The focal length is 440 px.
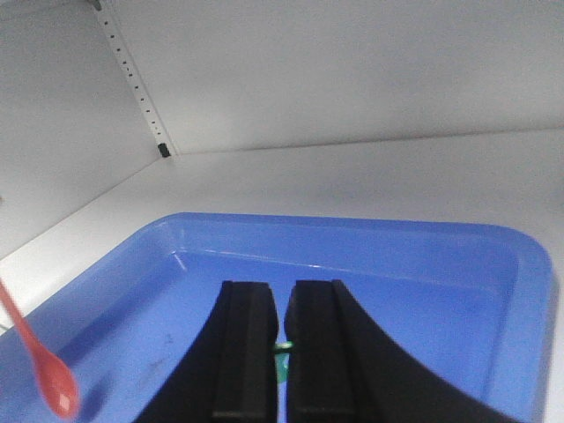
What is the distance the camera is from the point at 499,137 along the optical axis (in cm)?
41.4

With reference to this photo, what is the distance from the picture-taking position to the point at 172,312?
32.3 cm

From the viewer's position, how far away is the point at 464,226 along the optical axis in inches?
10.10

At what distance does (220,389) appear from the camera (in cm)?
7.6

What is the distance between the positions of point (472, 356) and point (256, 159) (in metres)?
0.401

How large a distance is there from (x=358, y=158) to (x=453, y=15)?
0.161 m

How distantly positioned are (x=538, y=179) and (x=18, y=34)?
1.982ft

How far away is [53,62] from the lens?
0.590 meters

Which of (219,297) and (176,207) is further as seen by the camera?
(176,207)

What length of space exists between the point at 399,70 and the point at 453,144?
0.300 feet

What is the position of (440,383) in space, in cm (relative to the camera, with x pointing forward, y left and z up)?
(7.4, -2.7, -3.1)

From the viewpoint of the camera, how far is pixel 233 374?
80 mm

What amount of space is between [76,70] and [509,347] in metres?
0.628

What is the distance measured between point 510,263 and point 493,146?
20.4cm

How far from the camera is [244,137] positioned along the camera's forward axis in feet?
2.008

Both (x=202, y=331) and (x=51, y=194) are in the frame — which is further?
(x=51, y=194)

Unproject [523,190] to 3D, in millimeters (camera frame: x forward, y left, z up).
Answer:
(324, -178, 5)

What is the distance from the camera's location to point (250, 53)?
531 millimetres

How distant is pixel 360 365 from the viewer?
8.0 cm

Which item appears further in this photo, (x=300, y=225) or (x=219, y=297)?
(x=300, y=225)

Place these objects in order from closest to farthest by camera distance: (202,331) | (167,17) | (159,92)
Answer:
(202,331) → (167,17) → (159,92)

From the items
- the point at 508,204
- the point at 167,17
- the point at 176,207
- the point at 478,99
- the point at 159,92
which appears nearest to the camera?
the point at 508,204

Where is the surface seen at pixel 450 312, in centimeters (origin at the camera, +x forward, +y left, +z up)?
(24.0, -9.3, -6.3)
